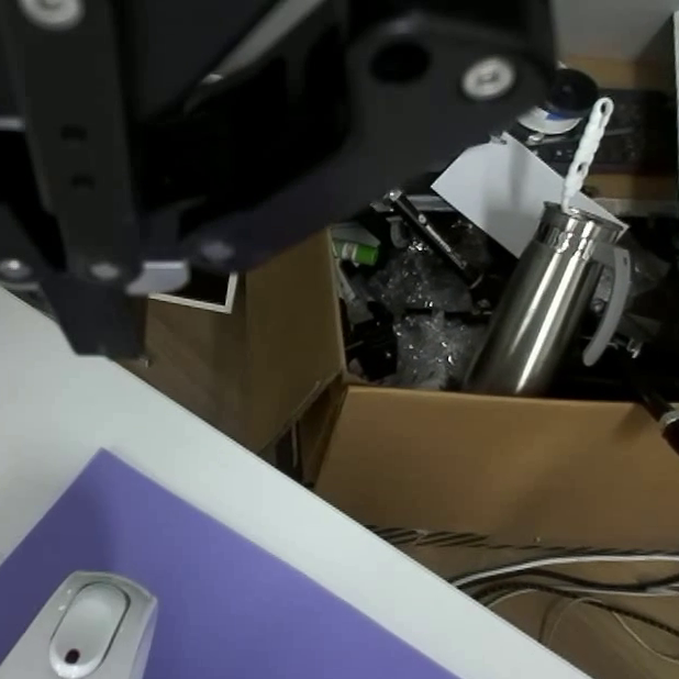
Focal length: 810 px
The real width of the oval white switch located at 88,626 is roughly 1.6 cm.
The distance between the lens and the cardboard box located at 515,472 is 90.2 cm.
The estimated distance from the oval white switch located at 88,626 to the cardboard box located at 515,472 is 74.7 cm.
